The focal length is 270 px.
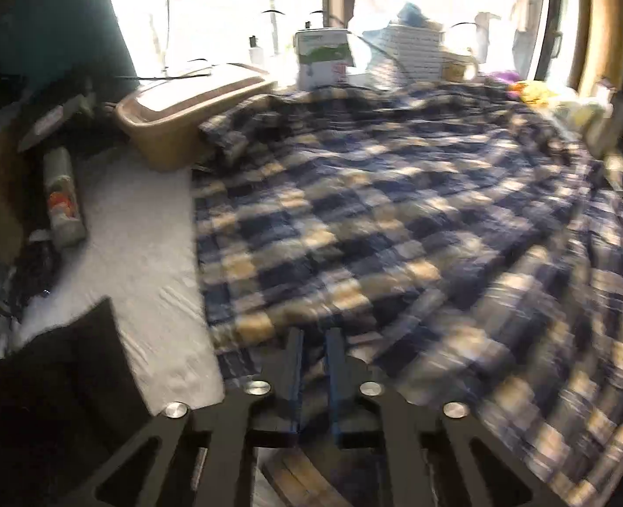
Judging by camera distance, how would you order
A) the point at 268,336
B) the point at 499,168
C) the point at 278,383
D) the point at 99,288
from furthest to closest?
1. the point at 499,168
2. the point at 99,288
3. the point at 268,336
4. the point at 278,383

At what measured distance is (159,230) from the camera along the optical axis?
0.576 feet

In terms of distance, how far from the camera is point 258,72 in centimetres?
23.7

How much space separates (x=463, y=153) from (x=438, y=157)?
0.117 feet

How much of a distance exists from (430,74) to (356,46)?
0.116 meters

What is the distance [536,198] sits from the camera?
16.7cm

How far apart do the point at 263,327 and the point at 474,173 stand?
206 millimetres

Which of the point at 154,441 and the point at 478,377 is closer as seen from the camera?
the point at 154,441

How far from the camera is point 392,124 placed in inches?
9.56

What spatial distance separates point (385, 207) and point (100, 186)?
291 mm

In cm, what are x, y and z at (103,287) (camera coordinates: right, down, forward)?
(-14.7, 2.1, 14.5)

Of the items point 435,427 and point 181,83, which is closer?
point 435,427

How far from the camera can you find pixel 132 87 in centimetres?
22.4

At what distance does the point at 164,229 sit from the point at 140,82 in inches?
9.33

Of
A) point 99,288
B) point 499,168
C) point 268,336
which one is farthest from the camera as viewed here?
point 499,168

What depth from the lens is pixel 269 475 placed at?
0.084 meters

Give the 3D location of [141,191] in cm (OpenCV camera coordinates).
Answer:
(-15.8, -6.0, 20.8)

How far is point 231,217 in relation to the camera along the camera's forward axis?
0.176 meters

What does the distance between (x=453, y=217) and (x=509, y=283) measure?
62mm

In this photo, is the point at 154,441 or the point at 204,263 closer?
the point at 154,441

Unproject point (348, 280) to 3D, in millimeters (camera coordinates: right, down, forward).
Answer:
(20, 14, 139)

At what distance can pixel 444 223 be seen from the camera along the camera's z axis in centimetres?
16.1

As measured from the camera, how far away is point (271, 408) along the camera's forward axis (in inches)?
2.70
